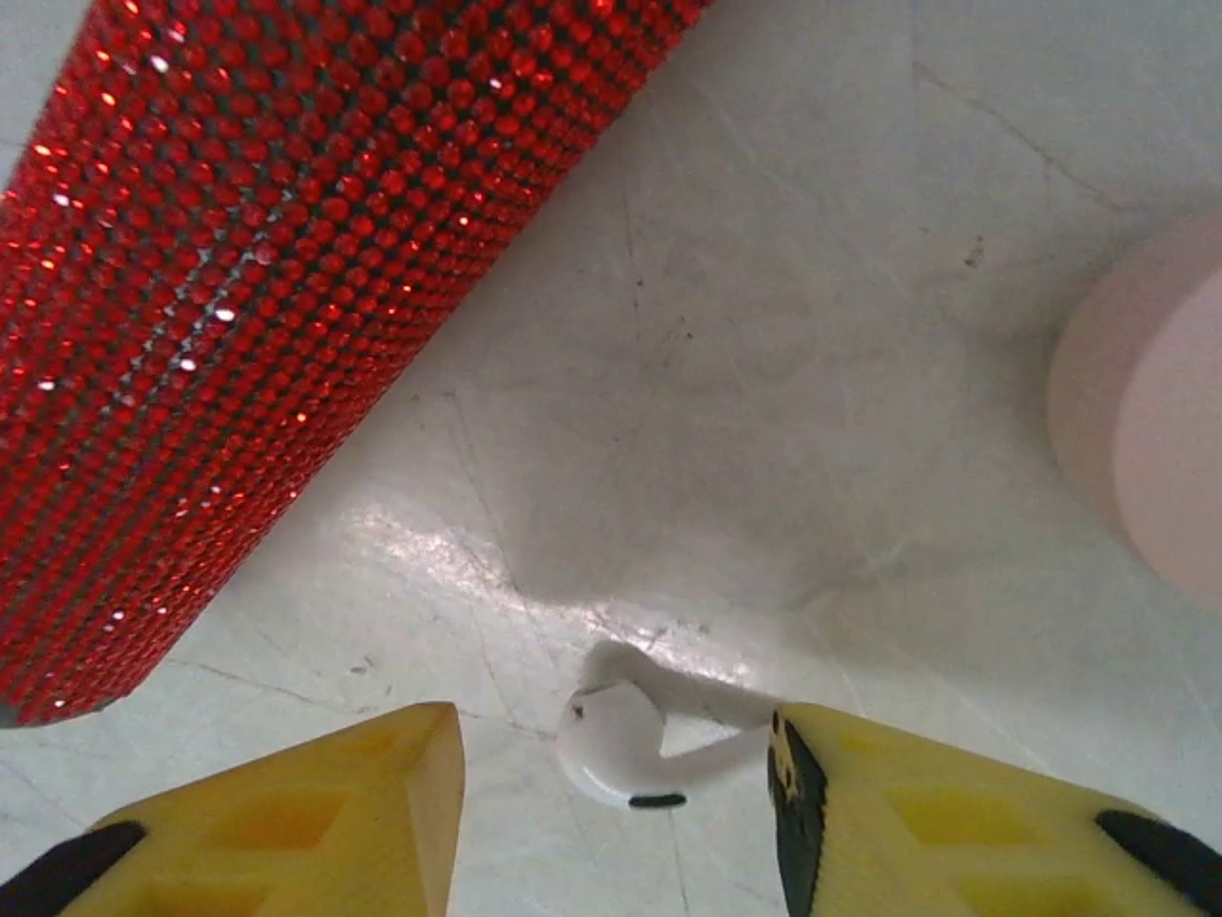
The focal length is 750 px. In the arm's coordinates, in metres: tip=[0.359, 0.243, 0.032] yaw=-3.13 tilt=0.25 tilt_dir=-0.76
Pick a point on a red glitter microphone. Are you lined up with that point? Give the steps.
Red glitter microphone: pixel (260, 191)
Spot straight below the gripper: (629, 686)
Error right in the picture ≈ -0.025 m
Error up in the picture ≈ 0.064 m
Picture right, in the arm's axes = (cos(yaw), sin(yaw)) = (cos(-3.13), sin(-3.13)) = (-1.000, -0.012)
Picture up, in the arm's axes = (-sin(yaw), cos(yaw)) = (0.012, -1.000)
Move = error right * picture right + error up * picture up = -0.025 * (-1.000, -0.012) + 0.064 * (0.012, -1.000) = (0.026, -0.064) m
Target = tip + move = (0.359, 0.243) + (0.026, -0.064) = (0.385, 0.179) m
Distance to move = sqrt(0.026^2 + (-0.064)^2) = 0.069 m
Lined up (within 0.02 m)? 0.069 >= 0.02, so no
